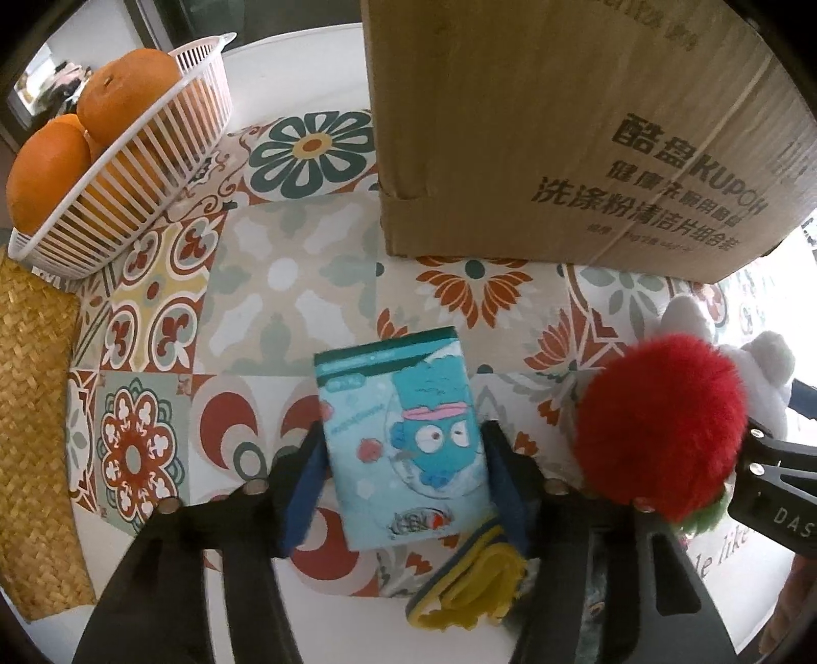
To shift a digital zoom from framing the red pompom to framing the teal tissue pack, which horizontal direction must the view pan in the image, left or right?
left
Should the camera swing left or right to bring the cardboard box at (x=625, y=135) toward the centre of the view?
right
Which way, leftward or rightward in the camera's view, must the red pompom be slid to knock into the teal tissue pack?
leftward
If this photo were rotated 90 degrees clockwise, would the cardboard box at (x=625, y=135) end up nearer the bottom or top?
bottom
